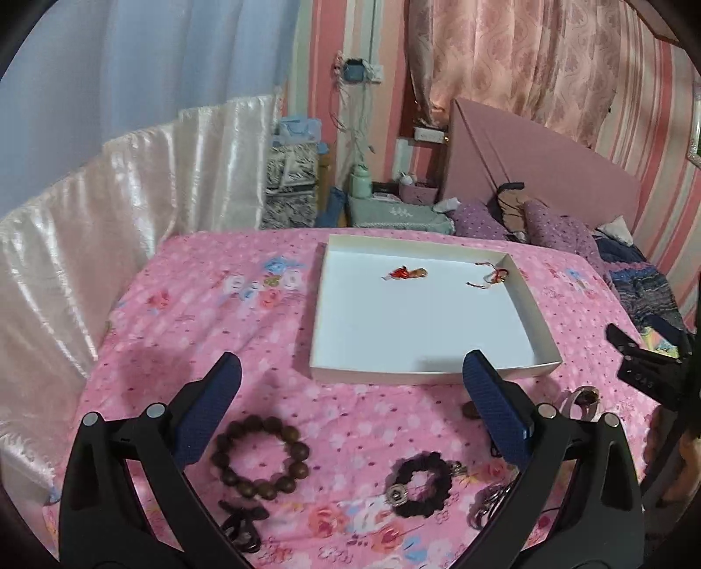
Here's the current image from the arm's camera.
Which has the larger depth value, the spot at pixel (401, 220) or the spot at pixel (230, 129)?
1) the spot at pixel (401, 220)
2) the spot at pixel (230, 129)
1
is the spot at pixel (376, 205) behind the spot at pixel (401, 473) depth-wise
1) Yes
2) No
1
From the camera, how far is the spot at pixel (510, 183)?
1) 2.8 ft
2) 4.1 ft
2
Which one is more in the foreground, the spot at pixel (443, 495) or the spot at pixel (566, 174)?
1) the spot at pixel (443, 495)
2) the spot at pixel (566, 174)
1
